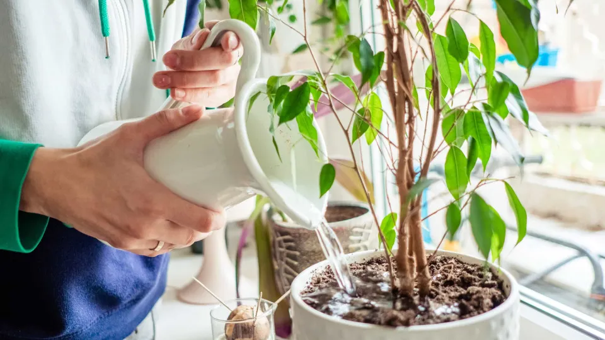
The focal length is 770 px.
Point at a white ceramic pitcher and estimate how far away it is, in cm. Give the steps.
Location: (236, 146)
Endpoints: (100, 125), (317, 176)
Apparent size = √((317 − 100)² + (176 − 125)²) = 223 px
Real size ≈ 20.3 cm
Depth = focal length × real size / apparent size = 770 × 20.3 / 223 = 70.1 cm
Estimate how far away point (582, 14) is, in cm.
94.9
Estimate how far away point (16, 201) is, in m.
0.748
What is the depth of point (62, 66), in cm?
90.8
